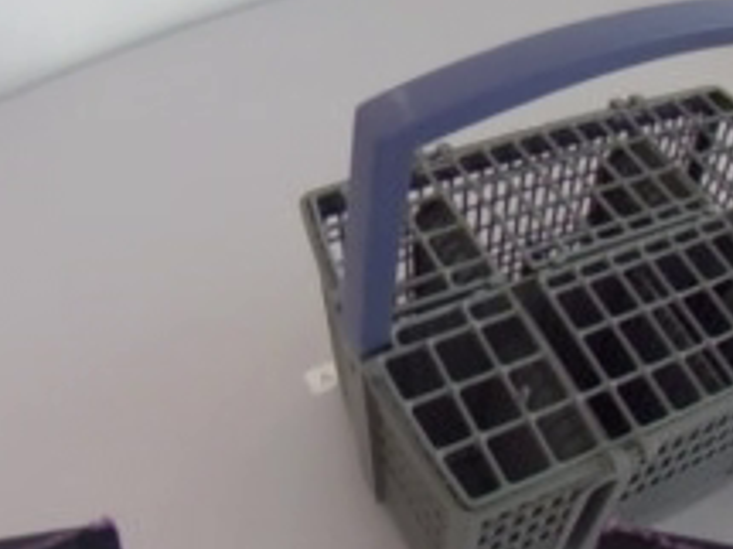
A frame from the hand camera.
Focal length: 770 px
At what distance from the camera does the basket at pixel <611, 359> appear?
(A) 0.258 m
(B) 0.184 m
(A)
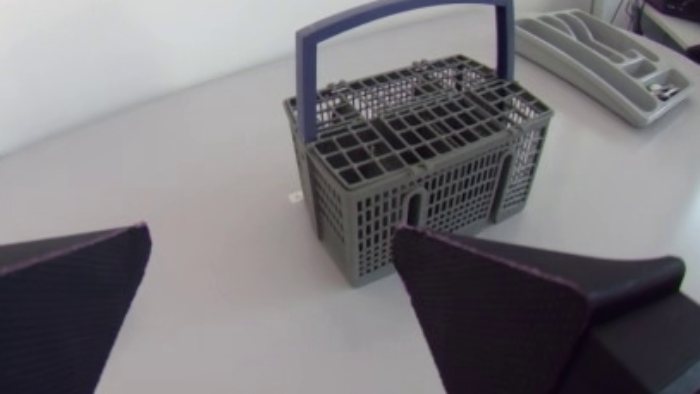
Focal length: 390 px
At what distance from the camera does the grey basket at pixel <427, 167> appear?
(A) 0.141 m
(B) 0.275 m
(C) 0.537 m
(B)
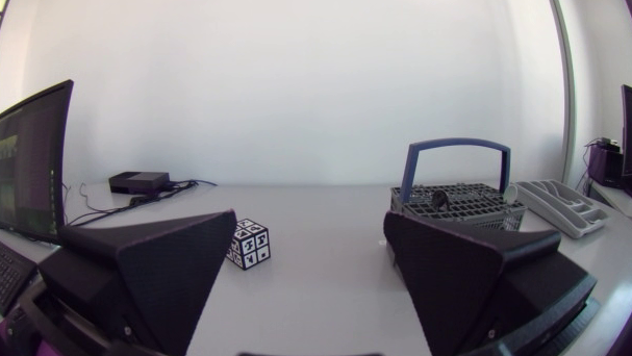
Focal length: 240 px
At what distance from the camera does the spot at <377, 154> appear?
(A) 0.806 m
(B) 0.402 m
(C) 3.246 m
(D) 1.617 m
(A)
